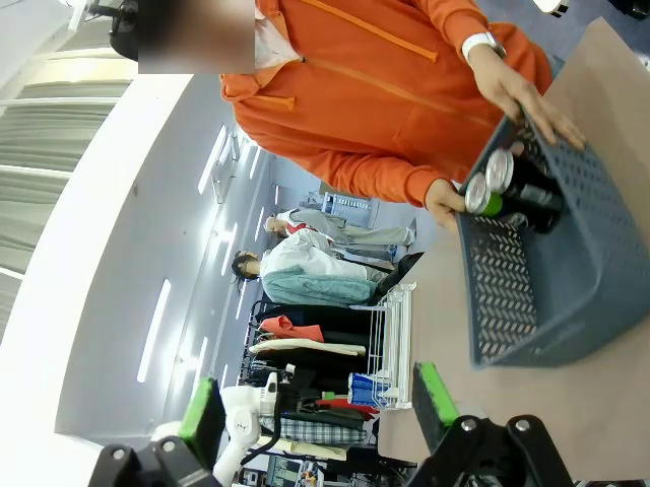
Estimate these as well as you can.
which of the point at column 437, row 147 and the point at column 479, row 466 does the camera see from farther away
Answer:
point at column 437, row 147
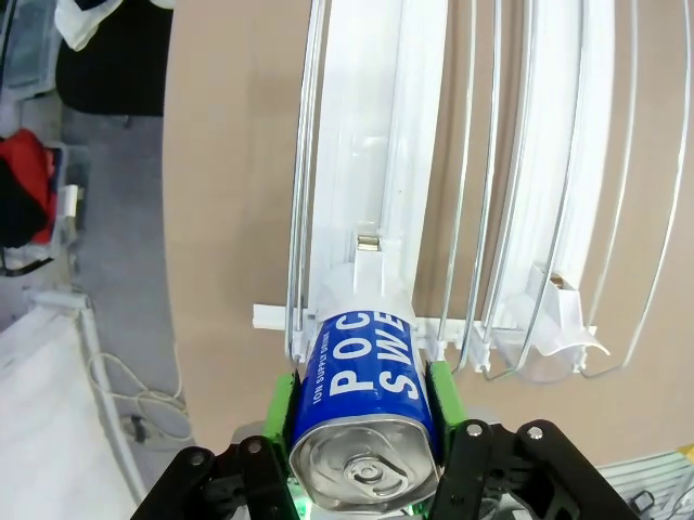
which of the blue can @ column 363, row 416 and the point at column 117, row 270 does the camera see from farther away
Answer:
point at column 117, row 270
